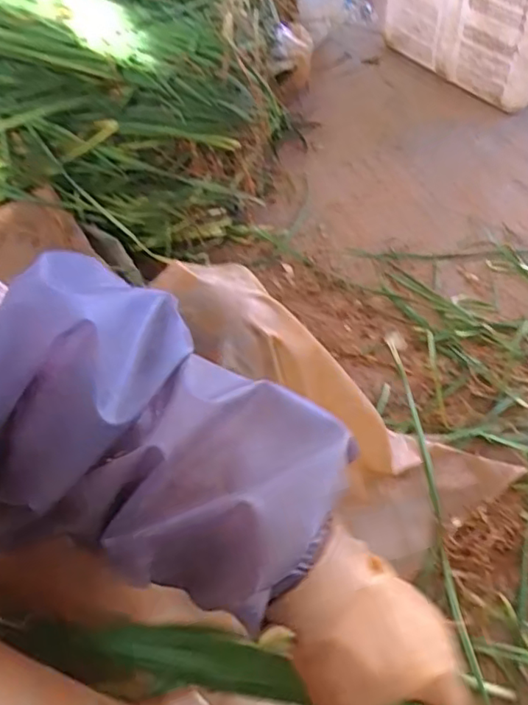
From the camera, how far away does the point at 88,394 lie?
27.5 centimetres

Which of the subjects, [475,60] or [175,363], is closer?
[175,363]

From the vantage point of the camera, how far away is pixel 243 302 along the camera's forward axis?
0.391 meters

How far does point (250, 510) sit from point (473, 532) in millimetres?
539

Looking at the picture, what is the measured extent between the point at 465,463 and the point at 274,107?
0.613 m

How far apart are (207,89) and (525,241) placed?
23.35 inches

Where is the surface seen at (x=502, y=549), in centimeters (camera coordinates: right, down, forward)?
(30.0, 24.3, 68.4)

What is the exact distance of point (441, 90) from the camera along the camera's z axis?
1.220 meters

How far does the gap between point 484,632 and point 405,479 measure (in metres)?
0.197

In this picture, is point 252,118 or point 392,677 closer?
point 392,677

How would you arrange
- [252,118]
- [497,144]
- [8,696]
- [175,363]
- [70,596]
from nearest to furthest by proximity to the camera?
[8,696], [175,363], [70,596], [252,118], [497,144]

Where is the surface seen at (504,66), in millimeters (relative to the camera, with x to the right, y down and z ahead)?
(506, -594, 1128)

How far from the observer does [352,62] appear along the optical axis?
129.0 cm

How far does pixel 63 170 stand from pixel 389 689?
0.798 meters

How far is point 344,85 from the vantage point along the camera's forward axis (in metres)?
1.272

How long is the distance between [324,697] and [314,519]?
0.294 ft

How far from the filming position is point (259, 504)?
256 mm

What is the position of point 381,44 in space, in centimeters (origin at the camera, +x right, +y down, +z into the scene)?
(28.0, -71.0, 129.2)

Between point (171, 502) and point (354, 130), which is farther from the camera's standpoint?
point (354, 130)

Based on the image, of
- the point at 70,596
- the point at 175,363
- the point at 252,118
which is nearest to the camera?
the point at 175,363

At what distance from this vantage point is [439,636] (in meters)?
0.291

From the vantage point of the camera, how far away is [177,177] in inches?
35.20

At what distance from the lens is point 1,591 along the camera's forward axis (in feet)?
1.174
